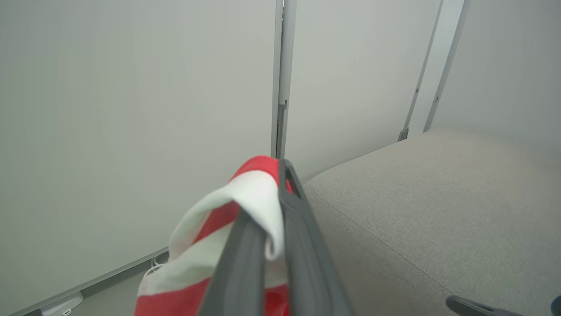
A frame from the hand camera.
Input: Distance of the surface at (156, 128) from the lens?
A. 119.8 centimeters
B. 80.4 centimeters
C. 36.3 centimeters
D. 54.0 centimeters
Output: D.
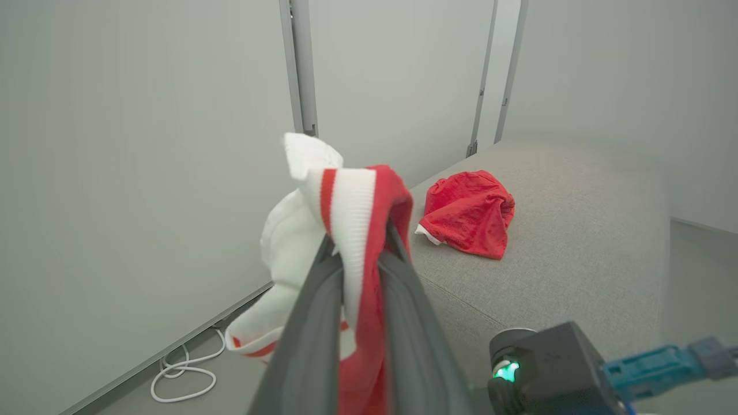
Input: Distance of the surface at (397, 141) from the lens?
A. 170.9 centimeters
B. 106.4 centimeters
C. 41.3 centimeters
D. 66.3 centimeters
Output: B.
